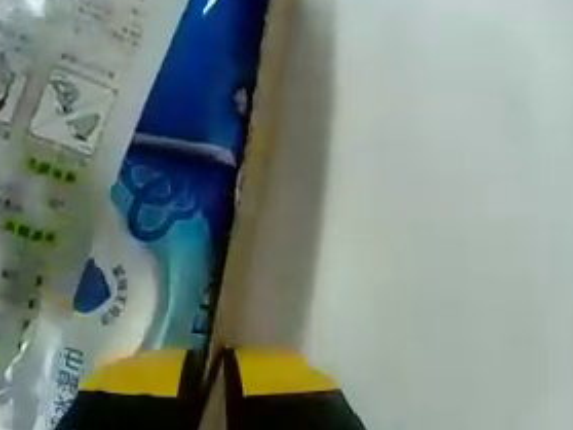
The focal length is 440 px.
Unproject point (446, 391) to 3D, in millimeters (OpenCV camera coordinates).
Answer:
(75, 81, 177)

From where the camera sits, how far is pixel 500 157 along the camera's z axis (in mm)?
206

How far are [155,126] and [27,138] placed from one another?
0.069 m

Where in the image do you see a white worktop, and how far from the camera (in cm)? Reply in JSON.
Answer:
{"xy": [465, 194], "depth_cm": 20.1}

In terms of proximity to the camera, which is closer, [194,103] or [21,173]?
[21,173]

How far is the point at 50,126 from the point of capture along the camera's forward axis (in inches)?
3.33

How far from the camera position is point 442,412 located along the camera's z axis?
17.5 cm

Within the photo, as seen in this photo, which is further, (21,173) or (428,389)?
(428,389)

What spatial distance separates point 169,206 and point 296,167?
77 millimetres

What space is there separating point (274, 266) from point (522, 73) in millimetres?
181

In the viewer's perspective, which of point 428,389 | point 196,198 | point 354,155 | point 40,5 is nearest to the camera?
point 40,5

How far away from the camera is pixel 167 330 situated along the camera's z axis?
13.1cm

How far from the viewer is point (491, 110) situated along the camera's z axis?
0.213 metres

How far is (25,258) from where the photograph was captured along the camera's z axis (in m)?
0.089

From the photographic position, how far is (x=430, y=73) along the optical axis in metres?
0.218

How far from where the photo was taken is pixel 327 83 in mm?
216

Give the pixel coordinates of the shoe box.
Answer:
[272, 50]

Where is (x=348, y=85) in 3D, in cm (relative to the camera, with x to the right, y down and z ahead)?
(3.3, -6.6, 21.6)

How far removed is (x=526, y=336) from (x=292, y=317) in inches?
4.59
